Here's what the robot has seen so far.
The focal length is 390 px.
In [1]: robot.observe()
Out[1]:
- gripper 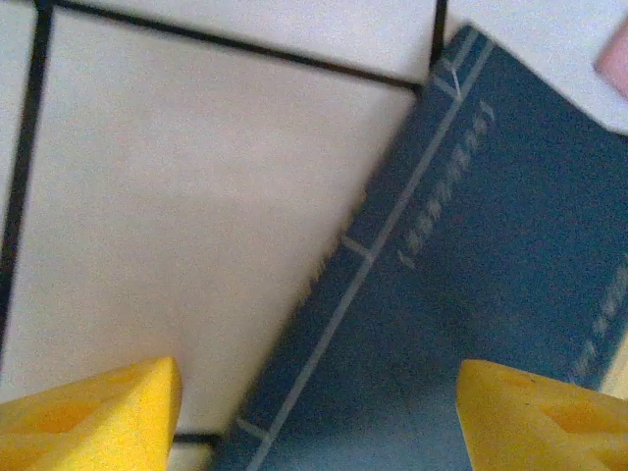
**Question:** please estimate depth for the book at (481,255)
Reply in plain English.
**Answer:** Maybe 4.2 inches.

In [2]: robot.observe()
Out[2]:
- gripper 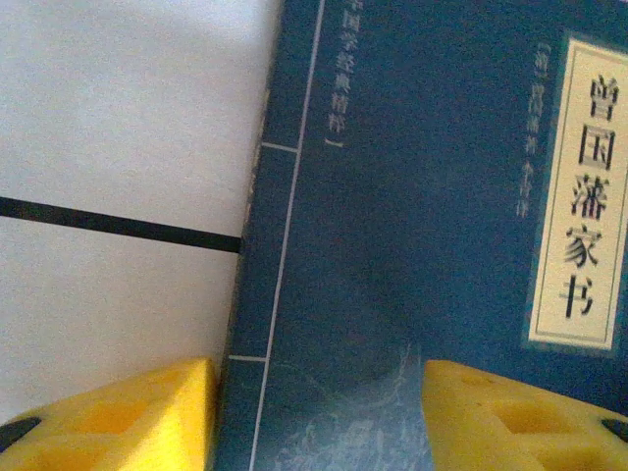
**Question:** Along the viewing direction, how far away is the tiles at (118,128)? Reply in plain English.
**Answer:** Looks like 3.4 inches.

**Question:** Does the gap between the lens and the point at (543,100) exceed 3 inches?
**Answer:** Yes.

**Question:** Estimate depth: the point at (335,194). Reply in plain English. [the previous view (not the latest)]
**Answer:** Roughly 4.1 inches.

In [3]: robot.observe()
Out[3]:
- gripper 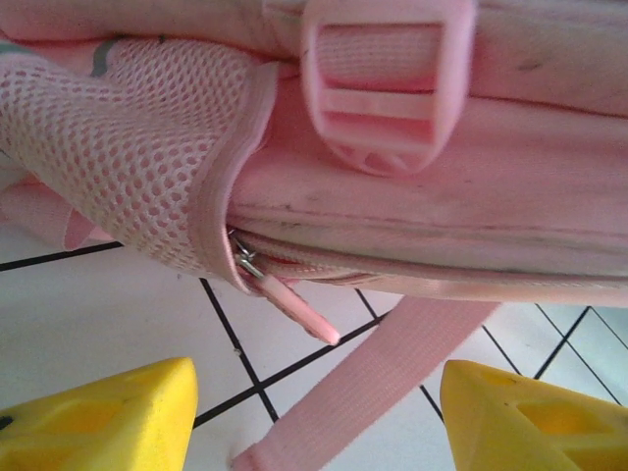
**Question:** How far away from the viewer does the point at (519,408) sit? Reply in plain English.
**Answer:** Estimated at 2.7 inches.

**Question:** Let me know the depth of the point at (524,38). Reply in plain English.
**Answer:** It's roughly 3.0 inches from the lens.

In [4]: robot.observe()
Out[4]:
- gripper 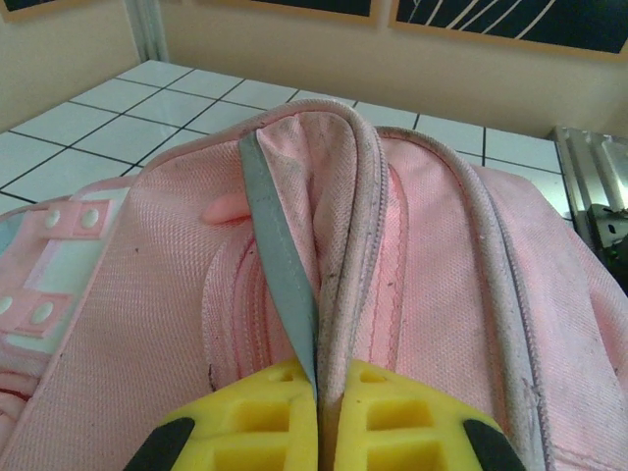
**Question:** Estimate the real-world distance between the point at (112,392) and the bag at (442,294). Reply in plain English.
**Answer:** They're about 5.4 inches apart.

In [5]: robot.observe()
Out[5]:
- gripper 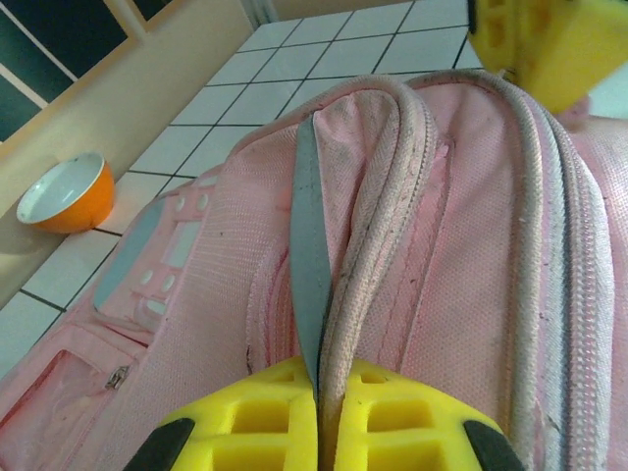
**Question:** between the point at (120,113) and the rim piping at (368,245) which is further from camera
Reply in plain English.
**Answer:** The point at (120,113) is the farther one.

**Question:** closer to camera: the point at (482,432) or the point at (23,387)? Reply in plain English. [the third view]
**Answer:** The point at (482,432) is closer.

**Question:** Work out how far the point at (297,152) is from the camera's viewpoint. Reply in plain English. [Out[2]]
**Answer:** 3.7 inches from the camera.

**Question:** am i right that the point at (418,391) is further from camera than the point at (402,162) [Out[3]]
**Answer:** Yes.

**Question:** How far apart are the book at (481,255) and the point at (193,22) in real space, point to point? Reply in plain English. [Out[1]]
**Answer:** Around 3.8 inches.

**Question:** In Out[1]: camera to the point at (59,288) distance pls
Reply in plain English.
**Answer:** 3.5 inches, roughly.

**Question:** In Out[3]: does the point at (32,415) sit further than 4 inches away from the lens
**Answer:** No.

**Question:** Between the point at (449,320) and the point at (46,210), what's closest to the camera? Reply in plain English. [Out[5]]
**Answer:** The point at (449,320), by the look of it.

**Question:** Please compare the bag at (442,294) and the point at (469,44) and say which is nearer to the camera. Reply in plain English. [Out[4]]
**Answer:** It's the bag at (442,294).

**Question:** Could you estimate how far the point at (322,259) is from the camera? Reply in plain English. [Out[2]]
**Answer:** It's roughly 3.7 inches from the lens.

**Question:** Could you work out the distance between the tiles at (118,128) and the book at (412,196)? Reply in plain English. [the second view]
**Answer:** The distance is about 2.9 inches.

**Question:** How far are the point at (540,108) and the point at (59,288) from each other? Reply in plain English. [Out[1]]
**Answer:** They're about 5.3 inches apart.

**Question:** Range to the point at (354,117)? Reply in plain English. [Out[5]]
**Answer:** It's roughly 5.0 inches from the lens.

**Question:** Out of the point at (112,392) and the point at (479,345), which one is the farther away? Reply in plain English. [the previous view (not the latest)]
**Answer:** The point at (112,392) is farther.

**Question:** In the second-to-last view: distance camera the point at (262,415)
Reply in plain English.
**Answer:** The depth is 2.8 inches.

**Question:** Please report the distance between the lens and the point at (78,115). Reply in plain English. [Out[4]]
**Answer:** Around 21.5 inches.

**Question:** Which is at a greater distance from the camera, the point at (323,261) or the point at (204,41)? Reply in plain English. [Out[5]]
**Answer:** My answer is the point at (204,41).

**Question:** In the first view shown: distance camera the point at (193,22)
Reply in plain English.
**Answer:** Roughly 3.8 inches.

